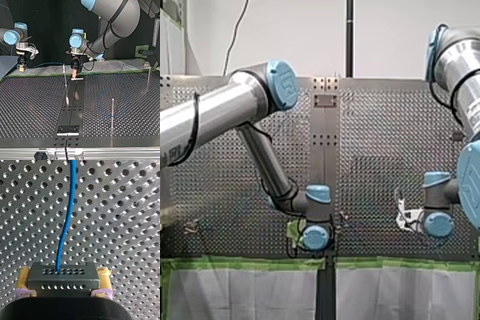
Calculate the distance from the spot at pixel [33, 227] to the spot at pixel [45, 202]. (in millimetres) 46mm.
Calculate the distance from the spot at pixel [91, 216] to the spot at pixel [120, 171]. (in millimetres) 68mm.
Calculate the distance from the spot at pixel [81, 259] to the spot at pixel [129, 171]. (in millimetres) 149mm.
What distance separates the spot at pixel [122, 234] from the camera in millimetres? 299mm.
